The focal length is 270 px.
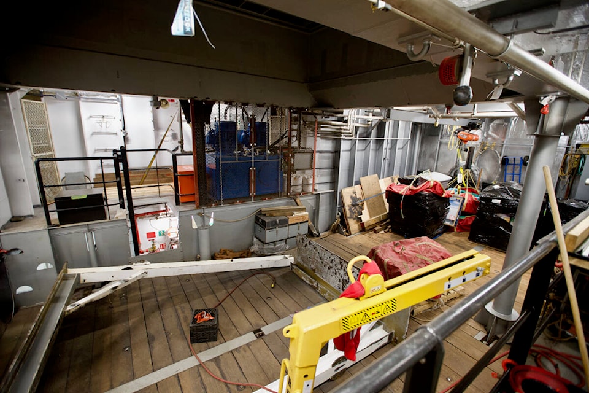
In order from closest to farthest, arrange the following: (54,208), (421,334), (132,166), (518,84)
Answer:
(421,334) < (518,84) < (54,208) < (132,166)

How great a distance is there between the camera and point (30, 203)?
3.98 meters

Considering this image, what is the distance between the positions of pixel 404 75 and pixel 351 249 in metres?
3.53

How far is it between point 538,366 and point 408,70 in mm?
3653

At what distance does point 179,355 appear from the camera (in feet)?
9.70

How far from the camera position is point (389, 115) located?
246 inches

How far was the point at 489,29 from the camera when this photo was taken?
48.5 inches

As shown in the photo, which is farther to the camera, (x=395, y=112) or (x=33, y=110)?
(x=395, y=112)

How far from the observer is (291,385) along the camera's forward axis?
147cm

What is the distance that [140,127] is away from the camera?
25.4ft

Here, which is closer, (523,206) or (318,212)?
(523,206)

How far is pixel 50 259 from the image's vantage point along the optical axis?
3740 millimetres

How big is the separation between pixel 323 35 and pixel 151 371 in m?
5.81

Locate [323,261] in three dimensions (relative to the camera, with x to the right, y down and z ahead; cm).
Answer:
(41, 95, 390)

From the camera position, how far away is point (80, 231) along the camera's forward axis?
3930 millimetres

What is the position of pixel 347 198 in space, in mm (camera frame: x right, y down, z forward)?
(1349, 39, 6824)

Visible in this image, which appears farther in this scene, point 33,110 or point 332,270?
point 33,110

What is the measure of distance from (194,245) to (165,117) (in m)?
5.01

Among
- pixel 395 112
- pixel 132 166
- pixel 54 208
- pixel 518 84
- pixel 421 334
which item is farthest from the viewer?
pixel 132 166

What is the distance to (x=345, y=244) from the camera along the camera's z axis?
6.14 meters

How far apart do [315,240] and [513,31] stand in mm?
5330

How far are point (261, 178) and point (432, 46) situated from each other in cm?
418

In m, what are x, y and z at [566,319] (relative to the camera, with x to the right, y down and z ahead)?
(2.61, 1.18, 2.57)
